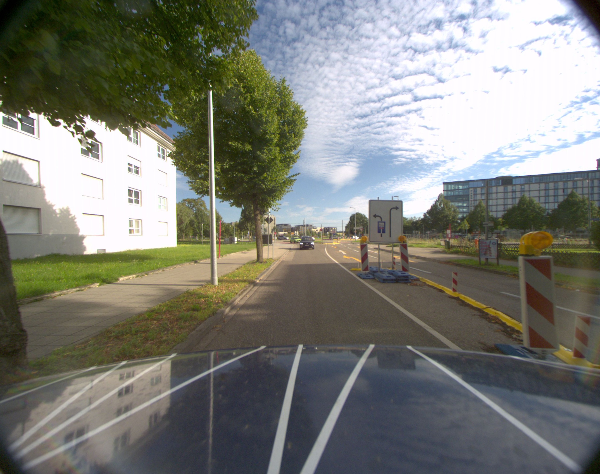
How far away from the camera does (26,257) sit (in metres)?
11.4

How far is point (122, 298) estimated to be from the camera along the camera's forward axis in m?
5.41

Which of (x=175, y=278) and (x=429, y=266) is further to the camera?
(x=429, y=266)

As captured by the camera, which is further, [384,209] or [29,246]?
[29,246]

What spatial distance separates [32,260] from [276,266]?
41.4ft

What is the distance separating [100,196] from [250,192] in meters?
13.5

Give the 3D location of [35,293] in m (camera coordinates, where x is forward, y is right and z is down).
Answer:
(5.30, -6.67, 1.36)

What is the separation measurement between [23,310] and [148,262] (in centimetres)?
687

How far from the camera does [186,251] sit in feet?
62.7

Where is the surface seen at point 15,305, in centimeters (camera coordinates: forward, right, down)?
(452, -613, 141)

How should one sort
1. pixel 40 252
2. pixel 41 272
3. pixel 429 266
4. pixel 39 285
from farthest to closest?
pixel 40 252, pixel 429 266, pixel 41 272, pixel 39 285

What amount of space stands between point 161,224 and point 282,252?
13221 millimetres

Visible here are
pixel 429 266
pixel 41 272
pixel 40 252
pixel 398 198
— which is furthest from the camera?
pixel 398 198

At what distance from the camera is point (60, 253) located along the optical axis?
12874 mm

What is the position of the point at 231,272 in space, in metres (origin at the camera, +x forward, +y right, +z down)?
(9.71, -3.19, 1.51)

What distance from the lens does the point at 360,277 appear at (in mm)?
8047

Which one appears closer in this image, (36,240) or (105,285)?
(105,285)

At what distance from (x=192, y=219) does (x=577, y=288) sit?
63.3 m

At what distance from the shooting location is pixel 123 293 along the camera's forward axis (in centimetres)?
588

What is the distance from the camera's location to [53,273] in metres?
7.83

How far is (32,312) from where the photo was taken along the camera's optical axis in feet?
14.4

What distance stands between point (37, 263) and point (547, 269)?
23456mm

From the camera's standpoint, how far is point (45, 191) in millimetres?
12142
